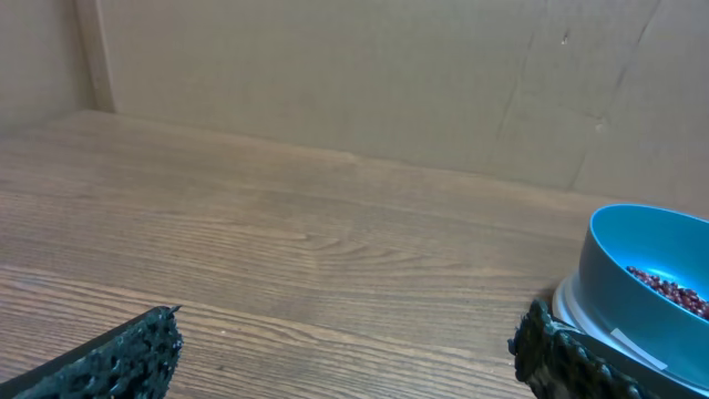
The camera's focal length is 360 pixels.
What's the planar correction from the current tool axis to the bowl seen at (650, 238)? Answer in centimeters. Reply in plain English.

The in-plane displacement from the gripper axis to the bowl seen at (650, 238) amounts to 28.3 centimetres right and 11.1 centimetres down.

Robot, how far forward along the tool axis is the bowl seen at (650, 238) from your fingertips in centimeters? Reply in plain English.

Along the tool axis, the bowl seen at (650, 238) sits beyond the tool tip by 22.0 centimetres.

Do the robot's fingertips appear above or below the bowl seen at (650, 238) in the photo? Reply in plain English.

The robot's fingertips appear below the bowl seen at (650, 238) in the photo.

